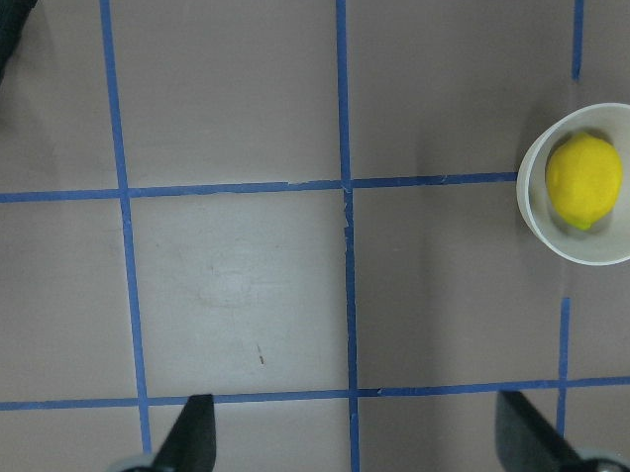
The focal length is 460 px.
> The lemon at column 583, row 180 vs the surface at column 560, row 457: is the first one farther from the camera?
yes
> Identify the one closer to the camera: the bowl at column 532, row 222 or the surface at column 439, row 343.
the bowl at column 532, row 222
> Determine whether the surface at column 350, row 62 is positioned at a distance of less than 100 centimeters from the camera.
yes
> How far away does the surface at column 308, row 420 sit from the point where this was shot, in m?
0.529 meters
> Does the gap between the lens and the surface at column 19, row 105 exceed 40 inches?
no
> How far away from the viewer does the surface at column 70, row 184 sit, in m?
0.491 meters
